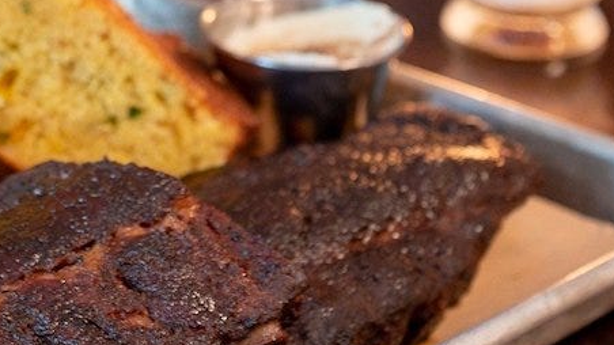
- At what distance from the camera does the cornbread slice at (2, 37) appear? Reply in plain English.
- Measured from the camera, the cornbread slice at (2, 37) is 75.3cm away.
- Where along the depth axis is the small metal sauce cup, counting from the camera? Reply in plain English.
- The distance between the lens and the small metal sauce cup is 79.0cm.
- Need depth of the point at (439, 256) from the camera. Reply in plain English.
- The distance between the lens and the point at (439, 256) is 68.0cm.
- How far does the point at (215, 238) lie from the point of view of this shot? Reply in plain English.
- The point at (215, 238) has a depth from the camera of 64.0cm.
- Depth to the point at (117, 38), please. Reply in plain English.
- The point at (117, 38) sits 75.6cm from the camera.
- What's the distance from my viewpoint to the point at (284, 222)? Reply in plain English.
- From where the picture was taken, the point at (284, 222) is about 67.9cm away.
